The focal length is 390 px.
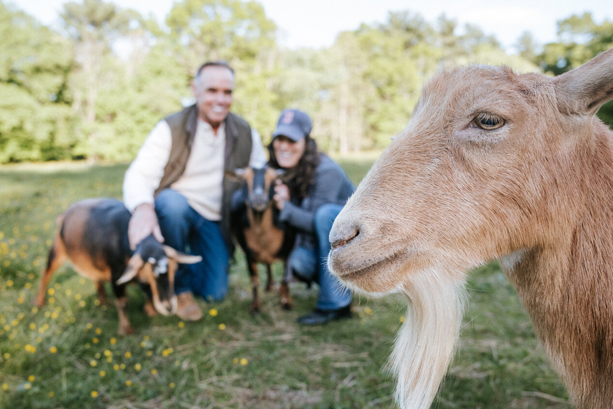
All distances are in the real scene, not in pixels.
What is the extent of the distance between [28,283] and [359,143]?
3233cm

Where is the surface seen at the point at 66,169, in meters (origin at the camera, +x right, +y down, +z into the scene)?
(-10.18, -1.49, 16.23)

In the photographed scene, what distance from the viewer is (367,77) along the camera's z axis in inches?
1326

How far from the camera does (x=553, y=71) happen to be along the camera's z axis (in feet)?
106

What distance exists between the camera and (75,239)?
11.7 ft

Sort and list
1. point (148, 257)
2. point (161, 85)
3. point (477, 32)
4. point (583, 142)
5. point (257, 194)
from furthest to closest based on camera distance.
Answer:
1. point (477, 32)
2. point (161, 85)
3. point (257, 194)
4. point (148, 257)
5. point (583, 142)

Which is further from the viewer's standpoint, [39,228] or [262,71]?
[262,71]

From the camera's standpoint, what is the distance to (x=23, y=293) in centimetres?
396

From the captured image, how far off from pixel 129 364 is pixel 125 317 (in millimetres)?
473

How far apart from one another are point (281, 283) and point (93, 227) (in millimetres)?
1853

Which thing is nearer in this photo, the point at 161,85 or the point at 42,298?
the point at 42,298

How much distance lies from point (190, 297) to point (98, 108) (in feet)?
88.1

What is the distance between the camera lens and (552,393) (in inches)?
111

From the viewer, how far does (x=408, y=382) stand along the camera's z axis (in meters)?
1.68

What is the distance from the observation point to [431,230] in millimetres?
1400

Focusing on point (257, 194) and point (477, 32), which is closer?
point (257, 194)

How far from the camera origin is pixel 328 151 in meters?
34.2

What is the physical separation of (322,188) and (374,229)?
2478 mm

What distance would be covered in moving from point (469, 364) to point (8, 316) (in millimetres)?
3930

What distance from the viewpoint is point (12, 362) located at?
2.87 meters

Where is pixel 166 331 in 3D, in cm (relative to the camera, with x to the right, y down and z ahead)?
(-125, 113, 354)

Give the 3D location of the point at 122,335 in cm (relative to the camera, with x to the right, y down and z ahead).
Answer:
(-158, 111, 339)

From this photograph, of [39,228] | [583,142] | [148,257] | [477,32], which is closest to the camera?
[583,142]
